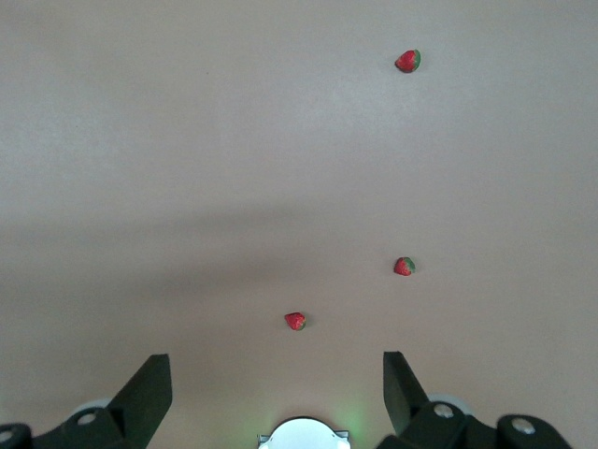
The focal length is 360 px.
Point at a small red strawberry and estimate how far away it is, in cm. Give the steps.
Position in the image: (407, 63)
Endpoints: (401, 69), (418, 52)
Size in pixels = sqrt((418 - 401)^2 + (69 - 52)^2) = 24 px
Actual size: about 3.6 cm
Distance from the camera = focal length * actual size / size in pixels = 360 * 3.6 / 24 = 54.0 cm
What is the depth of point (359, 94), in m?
0.596
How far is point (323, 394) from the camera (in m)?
0.726
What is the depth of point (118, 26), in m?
0.584
